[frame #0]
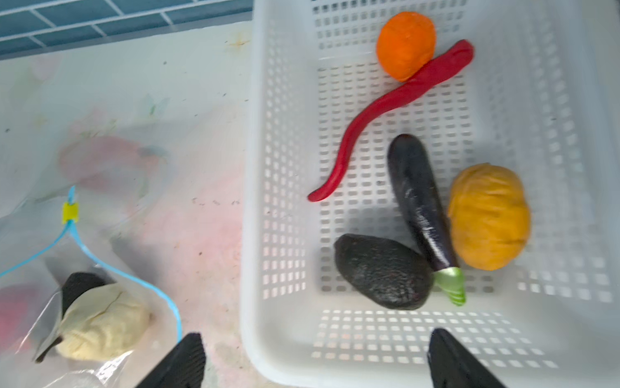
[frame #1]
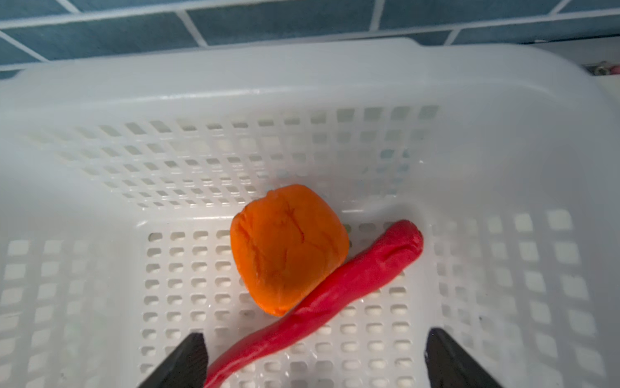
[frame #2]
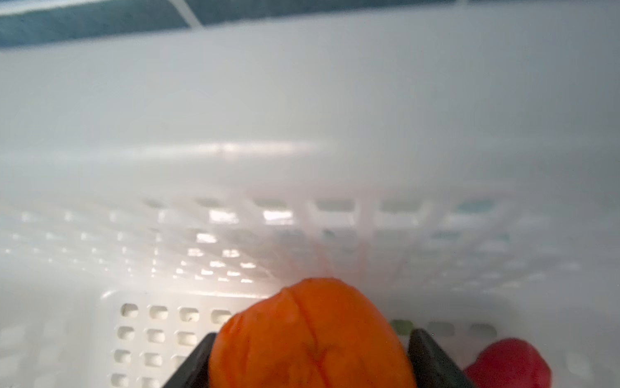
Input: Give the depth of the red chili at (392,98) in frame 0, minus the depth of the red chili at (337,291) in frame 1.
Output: 15.0 cm
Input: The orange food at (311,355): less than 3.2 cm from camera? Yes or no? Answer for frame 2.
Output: no
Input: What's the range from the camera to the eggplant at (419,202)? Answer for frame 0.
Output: 25.3 cm
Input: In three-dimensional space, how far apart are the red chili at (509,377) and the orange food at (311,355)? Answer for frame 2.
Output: 7.4 cm
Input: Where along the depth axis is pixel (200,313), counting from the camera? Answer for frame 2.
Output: 13.8 cm
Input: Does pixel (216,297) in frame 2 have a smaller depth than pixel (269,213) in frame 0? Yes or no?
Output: yes
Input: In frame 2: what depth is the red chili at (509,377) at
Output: 9.3 cm
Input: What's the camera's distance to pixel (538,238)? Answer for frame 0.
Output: 23.4 cm
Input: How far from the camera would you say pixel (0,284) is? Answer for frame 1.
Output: 12.7 cm
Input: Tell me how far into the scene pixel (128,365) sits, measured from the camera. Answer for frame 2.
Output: 14.0 cm
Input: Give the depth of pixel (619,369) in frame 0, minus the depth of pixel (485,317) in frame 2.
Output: 5.8 cm
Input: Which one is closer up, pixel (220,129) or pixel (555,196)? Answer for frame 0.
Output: pixel (555,196)
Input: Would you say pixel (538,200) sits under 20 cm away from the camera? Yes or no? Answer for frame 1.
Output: yes
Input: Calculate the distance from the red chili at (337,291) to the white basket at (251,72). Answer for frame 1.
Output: 11.5 cm
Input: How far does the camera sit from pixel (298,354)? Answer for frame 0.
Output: 20.5 cm
